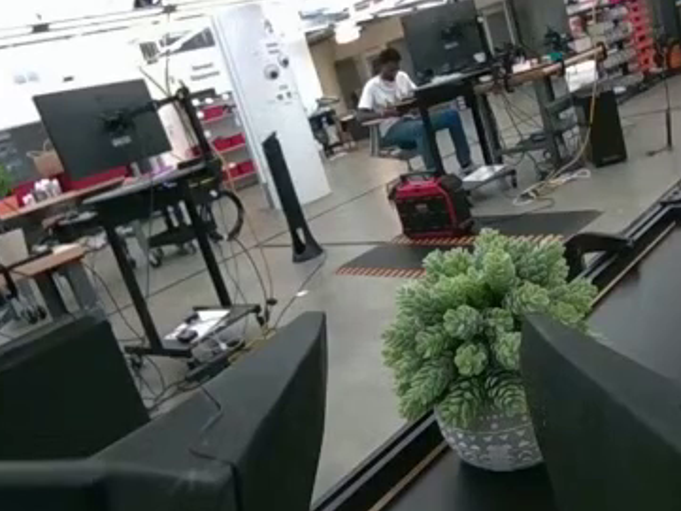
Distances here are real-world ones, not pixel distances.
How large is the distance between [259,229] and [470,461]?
421.4 cm

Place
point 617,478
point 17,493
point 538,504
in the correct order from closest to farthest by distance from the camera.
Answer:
point 17,493, point 617,478, point 538,504

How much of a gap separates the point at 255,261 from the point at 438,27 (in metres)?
1.922

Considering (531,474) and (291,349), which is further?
(531,474)

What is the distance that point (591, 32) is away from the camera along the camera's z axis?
4.179m

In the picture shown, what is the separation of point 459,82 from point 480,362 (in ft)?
12.314

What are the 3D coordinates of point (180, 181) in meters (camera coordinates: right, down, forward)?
(-0.803, -0.374, 3.113)

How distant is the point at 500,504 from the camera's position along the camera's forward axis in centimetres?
39.3

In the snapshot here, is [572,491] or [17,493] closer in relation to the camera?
[17,493]

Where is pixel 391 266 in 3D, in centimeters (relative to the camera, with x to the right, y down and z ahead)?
(26.4, 5.5, 311.9)

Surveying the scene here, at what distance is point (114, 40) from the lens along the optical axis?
483.9 cm

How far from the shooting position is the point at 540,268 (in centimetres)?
36.0

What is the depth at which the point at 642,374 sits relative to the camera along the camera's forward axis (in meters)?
0.078

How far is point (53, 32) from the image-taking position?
4.626 m

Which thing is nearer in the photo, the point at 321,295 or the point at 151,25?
the point at 321,295

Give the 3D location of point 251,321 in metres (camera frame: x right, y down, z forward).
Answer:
(-0.430, 0.321, 3.047)

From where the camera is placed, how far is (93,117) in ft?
9.605

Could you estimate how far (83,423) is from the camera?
249.7cm

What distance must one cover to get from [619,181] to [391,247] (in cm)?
126.8

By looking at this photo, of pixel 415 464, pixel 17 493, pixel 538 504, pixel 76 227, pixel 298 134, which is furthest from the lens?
pixel 298 134

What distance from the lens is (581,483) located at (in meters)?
0.082

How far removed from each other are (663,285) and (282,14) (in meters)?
4.827

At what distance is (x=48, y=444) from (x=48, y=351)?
13.66 inches
